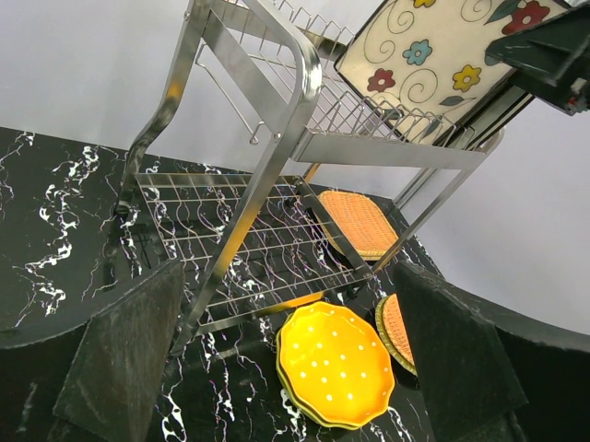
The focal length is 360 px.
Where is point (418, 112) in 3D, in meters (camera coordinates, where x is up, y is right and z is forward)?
(0.145, 0.159, 0.465)

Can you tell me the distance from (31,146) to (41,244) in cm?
21.6

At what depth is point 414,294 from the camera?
12.8cm

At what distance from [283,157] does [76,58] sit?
48.1 cm

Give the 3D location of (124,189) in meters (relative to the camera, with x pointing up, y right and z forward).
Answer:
(0.056, -0.271, 0.565)

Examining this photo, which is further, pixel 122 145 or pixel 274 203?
pixel 274 203

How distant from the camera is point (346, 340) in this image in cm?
60.2

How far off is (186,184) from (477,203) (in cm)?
71.2

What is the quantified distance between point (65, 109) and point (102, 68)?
104 millimetres

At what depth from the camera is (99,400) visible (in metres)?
0.083

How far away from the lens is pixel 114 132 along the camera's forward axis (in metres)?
0.676

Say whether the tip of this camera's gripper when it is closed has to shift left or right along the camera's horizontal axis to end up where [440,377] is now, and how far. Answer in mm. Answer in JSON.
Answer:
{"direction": "right", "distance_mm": 45}

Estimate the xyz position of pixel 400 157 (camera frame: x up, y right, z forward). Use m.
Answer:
(0.071, 0.110, 0.380)

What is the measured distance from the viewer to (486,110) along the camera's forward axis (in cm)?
44.2

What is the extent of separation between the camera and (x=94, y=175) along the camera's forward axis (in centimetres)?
63.0

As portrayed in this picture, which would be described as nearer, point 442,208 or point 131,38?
point 131,38

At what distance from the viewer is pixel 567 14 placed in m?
0.310

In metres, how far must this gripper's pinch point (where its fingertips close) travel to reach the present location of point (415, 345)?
0.055

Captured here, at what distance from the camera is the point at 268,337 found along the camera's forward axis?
571 millimetres

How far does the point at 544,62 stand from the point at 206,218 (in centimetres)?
55.6

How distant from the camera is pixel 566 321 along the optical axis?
0.733 meters

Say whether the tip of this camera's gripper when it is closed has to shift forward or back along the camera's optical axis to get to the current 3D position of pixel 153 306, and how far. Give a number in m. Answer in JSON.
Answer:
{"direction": "back", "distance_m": 0.036}

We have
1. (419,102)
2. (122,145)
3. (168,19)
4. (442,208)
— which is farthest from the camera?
(442,208)

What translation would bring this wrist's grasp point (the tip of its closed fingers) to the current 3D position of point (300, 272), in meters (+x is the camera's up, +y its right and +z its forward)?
(-0.075, 0.011, 0.560)

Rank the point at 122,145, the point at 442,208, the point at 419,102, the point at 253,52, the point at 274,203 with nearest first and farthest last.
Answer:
the point at 419,102
the point at 253,52
the point at 122,145
the point at 274,203
the point at 442,208

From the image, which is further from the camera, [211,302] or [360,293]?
[360,293]

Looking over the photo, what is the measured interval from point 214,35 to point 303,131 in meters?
0.173
